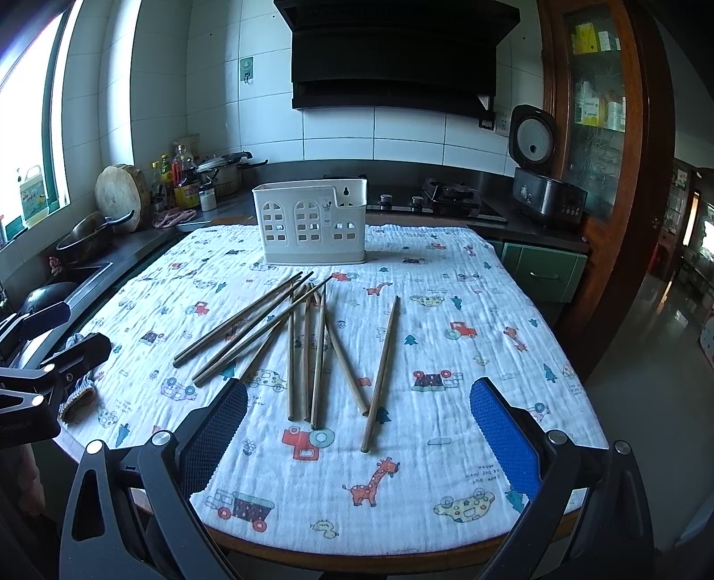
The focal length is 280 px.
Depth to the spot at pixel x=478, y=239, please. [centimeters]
Approx. 61.8 cm.
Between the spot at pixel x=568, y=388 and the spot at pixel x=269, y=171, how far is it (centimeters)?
Approx. 138.0 cm.
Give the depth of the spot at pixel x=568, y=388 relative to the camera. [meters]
Approx. 0.245 m.
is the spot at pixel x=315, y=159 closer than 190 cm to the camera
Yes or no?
Yes.
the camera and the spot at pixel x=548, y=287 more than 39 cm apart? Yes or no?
Yes.
